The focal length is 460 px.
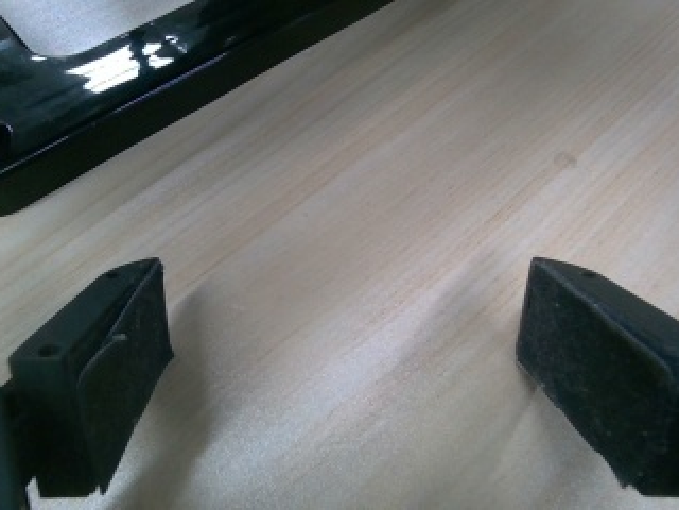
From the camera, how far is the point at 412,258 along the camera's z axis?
0.383 ft

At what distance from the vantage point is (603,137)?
0.460 feet

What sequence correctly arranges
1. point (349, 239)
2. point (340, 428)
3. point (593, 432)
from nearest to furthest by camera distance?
point (593, 432) < point (340, 428) < point (349, 239)

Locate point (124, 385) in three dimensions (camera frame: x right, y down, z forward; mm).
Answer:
(-34, 20, 69)

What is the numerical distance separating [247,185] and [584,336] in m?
0.085

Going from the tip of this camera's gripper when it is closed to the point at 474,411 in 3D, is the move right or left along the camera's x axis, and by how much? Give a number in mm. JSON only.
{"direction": "right", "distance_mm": 29}

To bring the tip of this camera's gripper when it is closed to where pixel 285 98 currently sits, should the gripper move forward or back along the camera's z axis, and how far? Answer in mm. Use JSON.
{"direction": "forward", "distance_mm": 25}

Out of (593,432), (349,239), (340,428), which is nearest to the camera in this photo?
(593,432)

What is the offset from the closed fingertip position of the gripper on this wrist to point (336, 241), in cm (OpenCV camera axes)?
(-0.1, -1.1, 0.3)

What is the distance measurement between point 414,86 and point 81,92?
0.318ft

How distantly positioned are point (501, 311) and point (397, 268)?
0.085 ft

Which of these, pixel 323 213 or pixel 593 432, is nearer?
pixel 593 432

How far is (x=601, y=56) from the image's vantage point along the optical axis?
158 mm

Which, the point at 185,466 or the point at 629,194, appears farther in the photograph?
the point at 629,194

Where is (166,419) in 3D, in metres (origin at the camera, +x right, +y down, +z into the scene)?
(-0.036, 0.035, 0.093)

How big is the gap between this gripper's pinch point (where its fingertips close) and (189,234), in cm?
4.0

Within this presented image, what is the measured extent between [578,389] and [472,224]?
5.5cm

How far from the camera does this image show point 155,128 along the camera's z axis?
0.128 m

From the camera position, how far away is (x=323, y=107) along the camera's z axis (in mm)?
138

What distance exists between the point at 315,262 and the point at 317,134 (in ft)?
0.136

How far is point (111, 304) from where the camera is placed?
69 millimetres

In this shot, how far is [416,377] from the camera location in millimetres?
103

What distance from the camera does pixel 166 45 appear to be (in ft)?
0.423

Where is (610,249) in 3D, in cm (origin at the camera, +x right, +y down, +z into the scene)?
(6.8, -0.1, 12.2)

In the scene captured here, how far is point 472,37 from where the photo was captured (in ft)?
0.519

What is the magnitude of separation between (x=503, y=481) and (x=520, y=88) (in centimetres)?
11.3

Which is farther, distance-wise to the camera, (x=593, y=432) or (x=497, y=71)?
(x=497, y=71)
